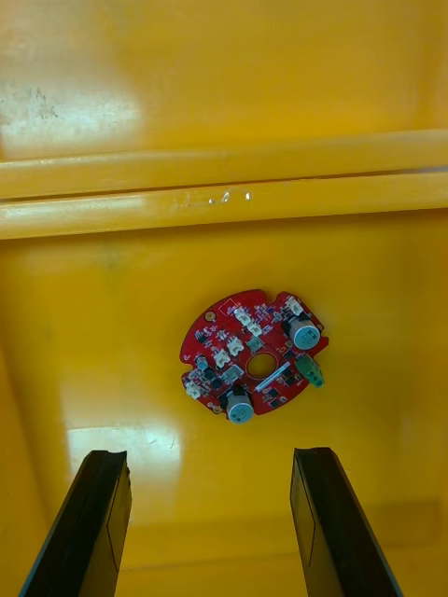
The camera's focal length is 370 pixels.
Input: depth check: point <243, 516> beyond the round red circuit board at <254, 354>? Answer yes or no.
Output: yes
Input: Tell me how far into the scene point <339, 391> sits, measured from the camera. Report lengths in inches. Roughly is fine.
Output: Roughly 10 inches from the viewpoint.
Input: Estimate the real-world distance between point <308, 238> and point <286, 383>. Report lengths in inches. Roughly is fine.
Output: Around 4 inches, point to point.
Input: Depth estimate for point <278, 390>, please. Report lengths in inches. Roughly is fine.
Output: 10 inches.
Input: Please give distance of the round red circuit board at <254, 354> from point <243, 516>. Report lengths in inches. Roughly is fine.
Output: Best guess: 6 inches.
